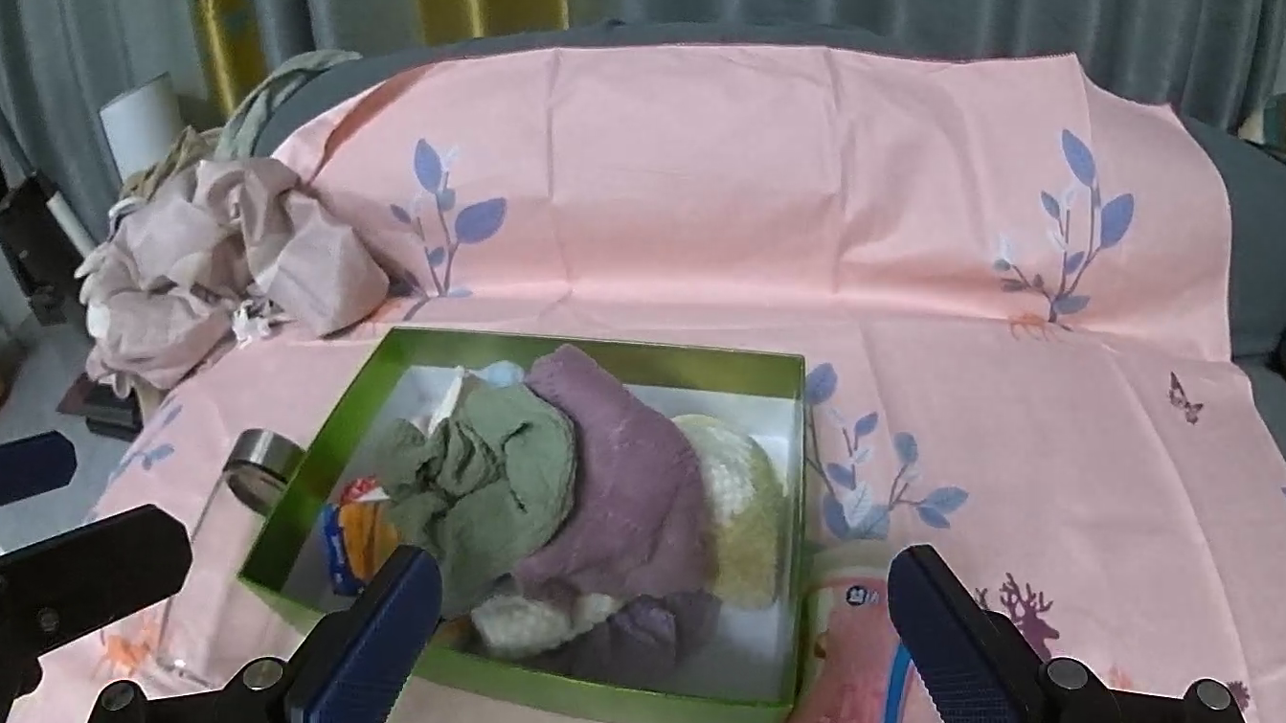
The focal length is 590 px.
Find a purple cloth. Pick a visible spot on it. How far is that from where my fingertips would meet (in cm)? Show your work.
Where the fingertips would meet: pixel (671, 548), depth ≈ 12.9 cm
Purple cloth: pixel (632, 535), depth ≈ 23.6 cm
Forward = object depth − fingertip depth = 23.6 − 12.9 = 10.7 cm
Right of the fingertips ≈ -1.5 cm
Down from the fingertips ≈ 2.5 cm
Distance = √(forward² + right² + down²) = √(10.7² + (-1.5)² + 2.5²) = 11.1 cm
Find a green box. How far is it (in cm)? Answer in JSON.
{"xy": [765, 380], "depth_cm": 34.7}
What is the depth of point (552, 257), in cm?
52.3
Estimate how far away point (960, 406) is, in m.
0.394
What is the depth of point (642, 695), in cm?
20.1
